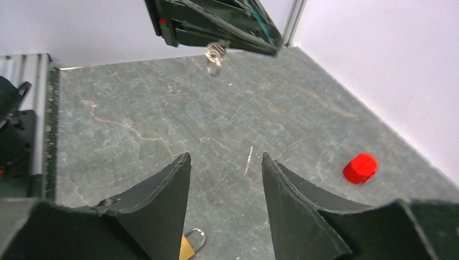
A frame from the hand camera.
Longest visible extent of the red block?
Looks like 2.7 in.

